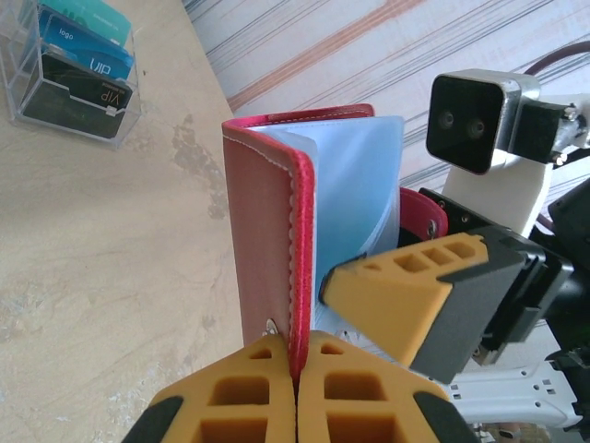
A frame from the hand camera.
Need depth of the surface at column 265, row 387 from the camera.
70 millimetres

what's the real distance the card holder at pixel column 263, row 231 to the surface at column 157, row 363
303 millimetres

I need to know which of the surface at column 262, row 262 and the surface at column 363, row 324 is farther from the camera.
the surface at column 363, row 324

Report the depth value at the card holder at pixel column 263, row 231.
88 millimetres

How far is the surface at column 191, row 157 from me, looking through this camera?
515 millimetres

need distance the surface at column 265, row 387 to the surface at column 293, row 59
722 millimetres

